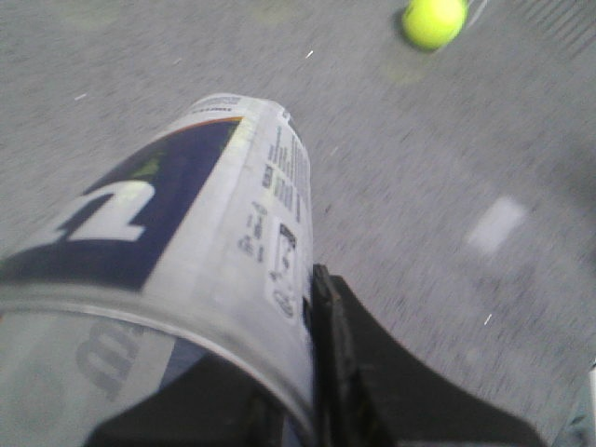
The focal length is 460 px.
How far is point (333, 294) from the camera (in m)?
0.107
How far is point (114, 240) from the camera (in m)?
0.084
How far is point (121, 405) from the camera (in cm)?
13.1
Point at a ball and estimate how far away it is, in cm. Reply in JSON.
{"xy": [431, 22], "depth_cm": 48.8}
